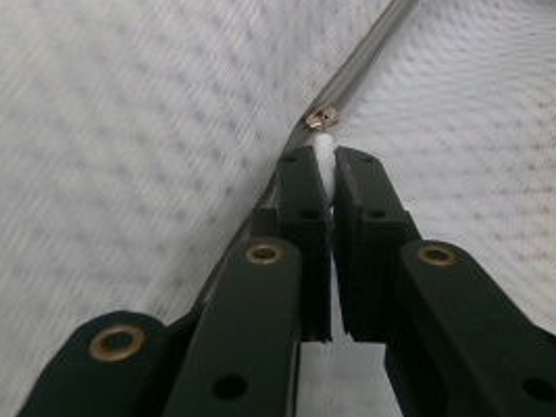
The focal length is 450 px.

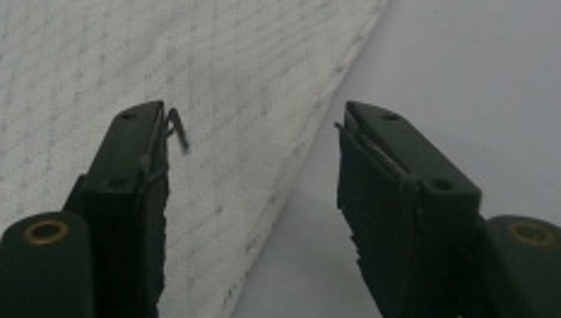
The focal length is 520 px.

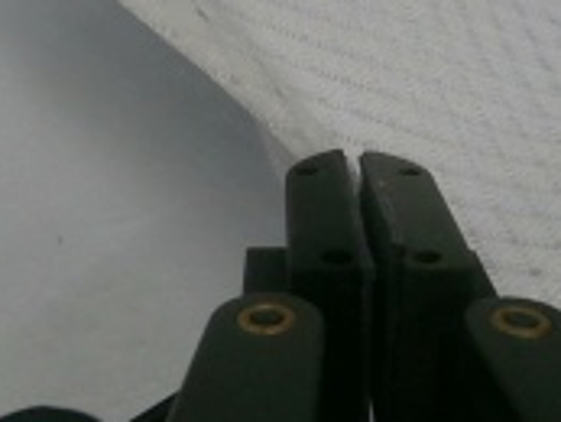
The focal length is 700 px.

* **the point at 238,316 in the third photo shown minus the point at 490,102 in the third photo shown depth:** -66 mm
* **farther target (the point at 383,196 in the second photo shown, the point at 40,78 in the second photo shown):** The point at 40,78 in the second photo shown
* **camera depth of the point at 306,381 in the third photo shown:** 66 mm
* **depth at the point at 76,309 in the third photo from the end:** 114 mm
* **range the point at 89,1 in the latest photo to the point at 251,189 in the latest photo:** 59 mm
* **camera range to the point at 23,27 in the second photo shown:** 170 mm
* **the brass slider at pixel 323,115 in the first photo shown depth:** 147 mm
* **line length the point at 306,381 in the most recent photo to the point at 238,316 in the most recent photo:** 13 mm
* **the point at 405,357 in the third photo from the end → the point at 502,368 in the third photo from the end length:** 26 mm
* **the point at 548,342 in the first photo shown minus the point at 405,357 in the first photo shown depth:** -21 mm
